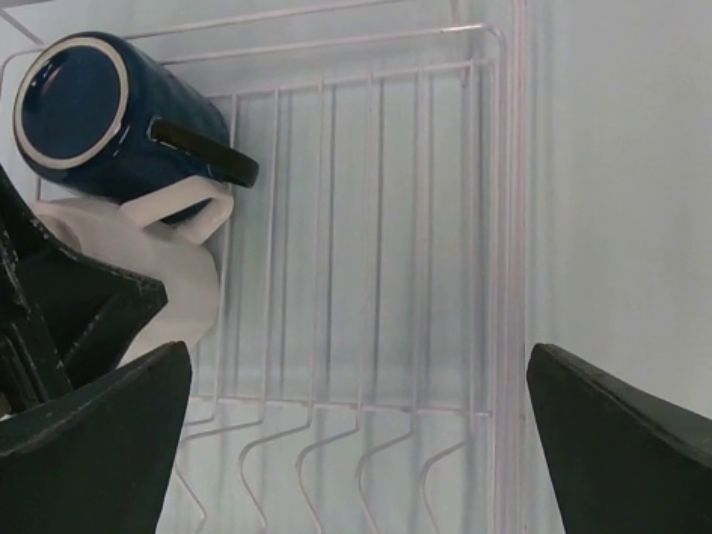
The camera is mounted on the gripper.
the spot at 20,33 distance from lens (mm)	451
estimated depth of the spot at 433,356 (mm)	336
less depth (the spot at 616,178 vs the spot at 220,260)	spot at 616,178
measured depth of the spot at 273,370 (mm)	363
